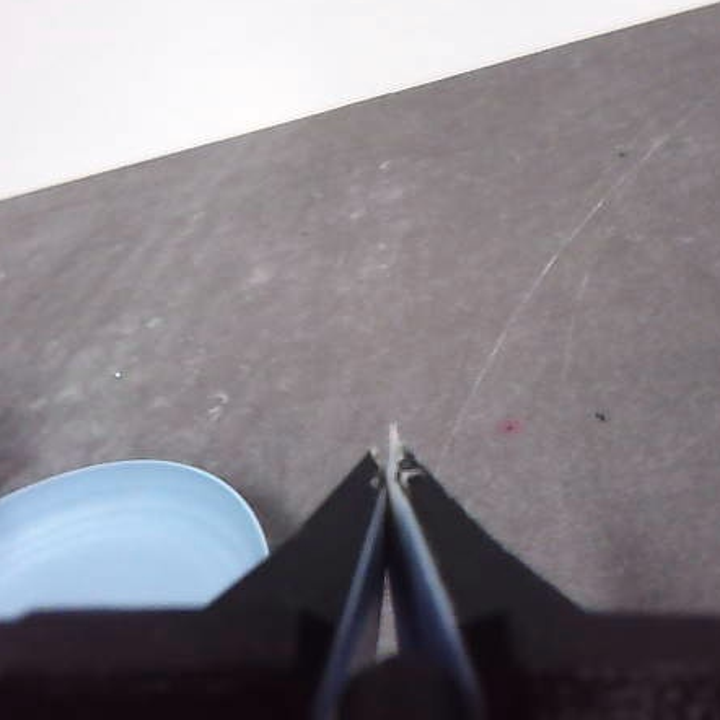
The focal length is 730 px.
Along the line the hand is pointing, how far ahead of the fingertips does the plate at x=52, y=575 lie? 13.6 centimetres
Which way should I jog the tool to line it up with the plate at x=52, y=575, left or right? left
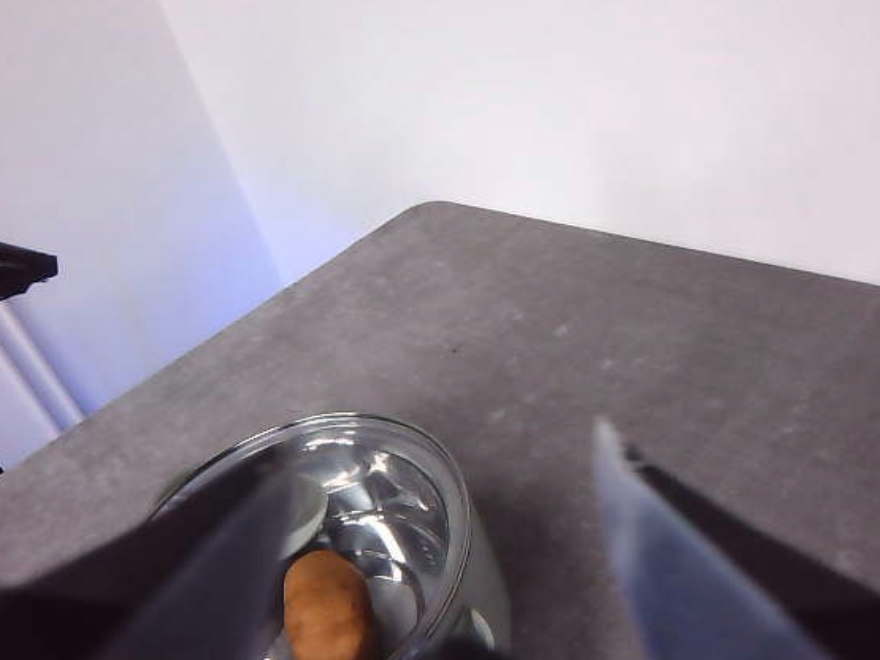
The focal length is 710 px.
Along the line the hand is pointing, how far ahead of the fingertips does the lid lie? 33.6 centimetres
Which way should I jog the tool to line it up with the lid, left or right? left
